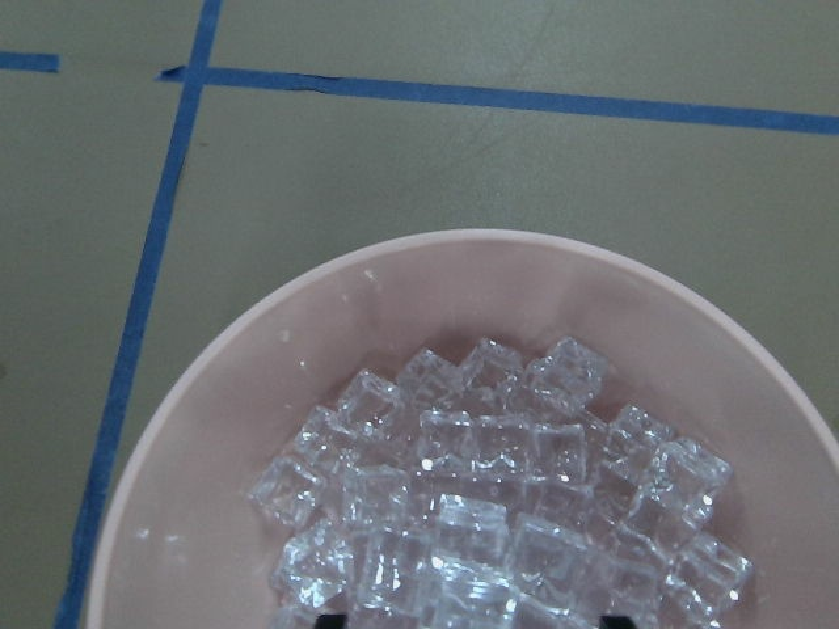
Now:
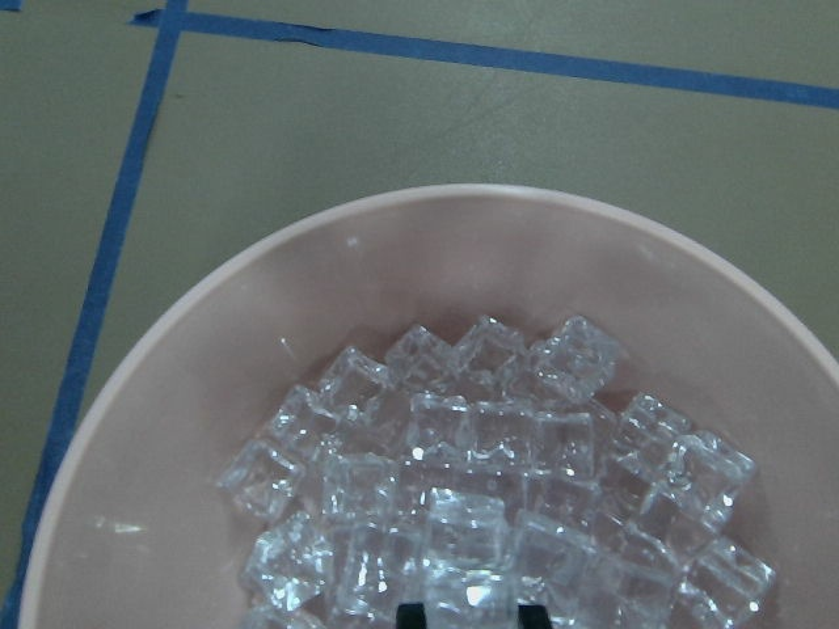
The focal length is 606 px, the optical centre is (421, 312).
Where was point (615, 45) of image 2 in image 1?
[601, 81]
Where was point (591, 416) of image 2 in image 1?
[583, 426]
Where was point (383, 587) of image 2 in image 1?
[397, 584]
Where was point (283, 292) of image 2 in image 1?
[304, 326]
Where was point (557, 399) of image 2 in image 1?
[552, 412]
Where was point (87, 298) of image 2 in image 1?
[125, 331]
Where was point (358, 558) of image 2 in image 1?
[375, 559]
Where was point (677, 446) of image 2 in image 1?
[659, 452]
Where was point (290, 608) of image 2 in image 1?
[316, 605]
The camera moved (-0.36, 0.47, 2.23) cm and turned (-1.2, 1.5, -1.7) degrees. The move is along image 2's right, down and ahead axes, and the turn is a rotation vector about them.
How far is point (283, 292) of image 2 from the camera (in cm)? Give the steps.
In image 1: (304, 326)
Lens distortion: small
With the camera's turn undone = (304, 326) rotated by (1.2, -1.5, 1.7) degrees = (287, 310)
Parallax in y = 310 - 292 = 18 px
Pixels from centre = 310 - 312 = -2 px
Depth = (focal length * move down - pixels from centre * move ahead) / parallax = (606 * 0.47 - (-2) * 2.23) / 18 = (284.82 - (-4.46)) / 18 = 289.28 / 18 = 16.1 cm
